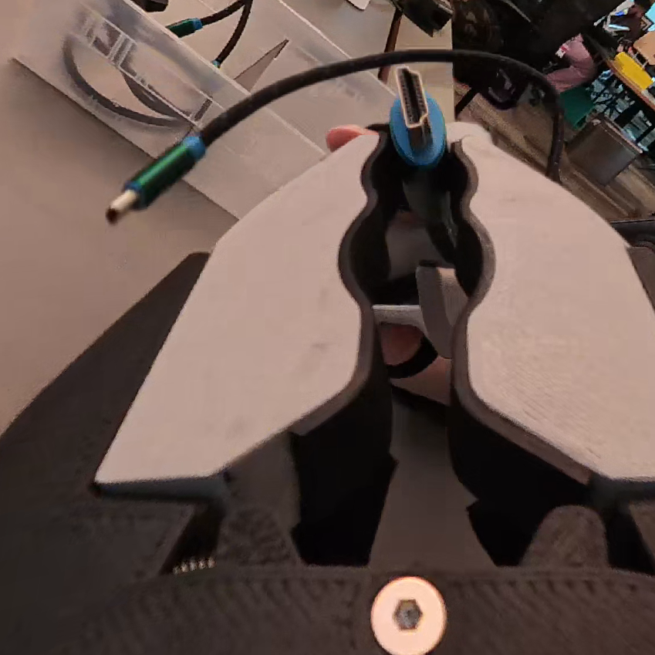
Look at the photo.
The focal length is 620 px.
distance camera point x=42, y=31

18 inches from the camera.

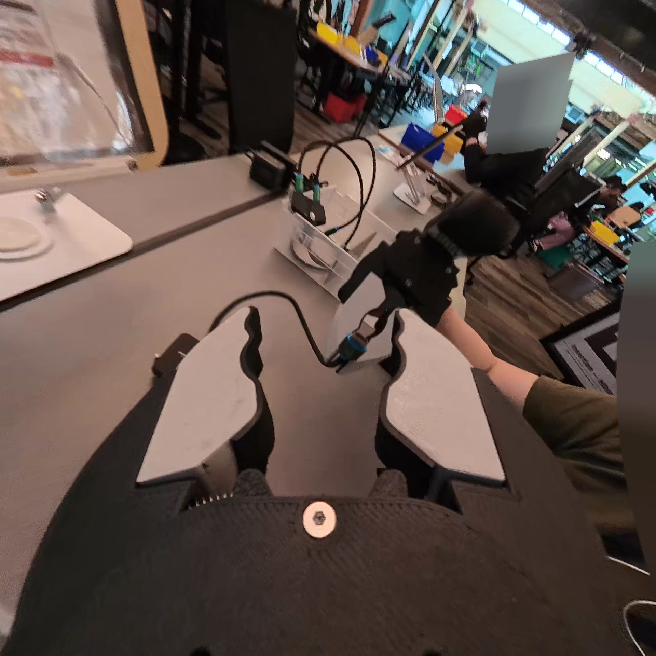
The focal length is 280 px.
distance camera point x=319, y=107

160 inches from the camera.

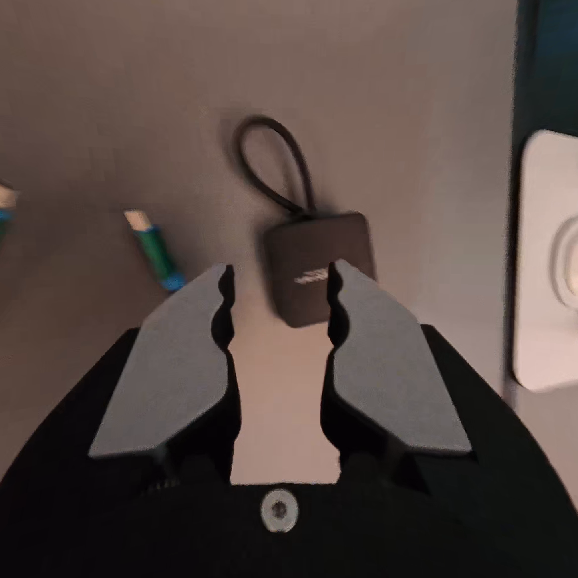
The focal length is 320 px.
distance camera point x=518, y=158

11 inches from the camera.

